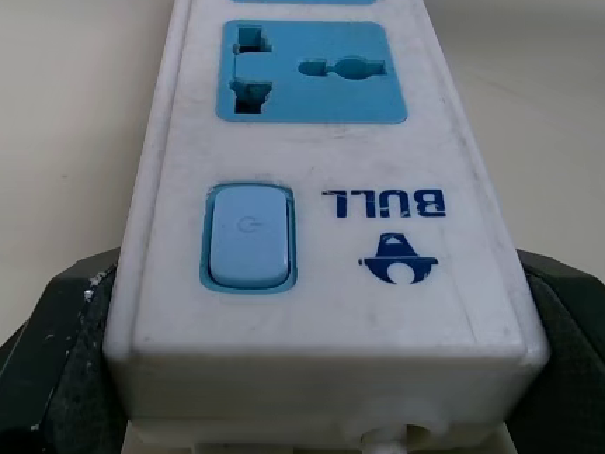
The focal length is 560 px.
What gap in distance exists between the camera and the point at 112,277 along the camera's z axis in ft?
0.24

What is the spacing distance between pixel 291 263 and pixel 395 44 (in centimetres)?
5.8

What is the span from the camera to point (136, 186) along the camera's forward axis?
0.265 feet

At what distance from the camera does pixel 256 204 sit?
0.08m

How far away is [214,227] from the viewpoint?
76 mm

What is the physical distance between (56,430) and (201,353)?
1.8 cm

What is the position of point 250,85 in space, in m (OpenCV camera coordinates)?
(-0.009, -0.026, 0.100)

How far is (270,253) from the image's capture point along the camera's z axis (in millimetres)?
74

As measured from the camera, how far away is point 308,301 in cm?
7.1

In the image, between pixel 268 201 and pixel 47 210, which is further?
pixel 47 210

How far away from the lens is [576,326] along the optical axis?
2.69 inches

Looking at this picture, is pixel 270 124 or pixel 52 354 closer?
pixel 52 354

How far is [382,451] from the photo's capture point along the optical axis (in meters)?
0.08

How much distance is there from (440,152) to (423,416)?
4.0 cm

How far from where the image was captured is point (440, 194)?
0.08 metres

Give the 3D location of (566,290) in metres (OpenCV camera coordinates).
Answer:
(0.034, 0.008, 0.073)

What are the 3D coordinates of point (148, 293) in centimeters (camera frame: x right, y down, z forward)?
(-2.0, 0.8, 7.0)

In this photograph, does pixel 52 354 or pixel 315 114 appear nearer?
pixel 52 354
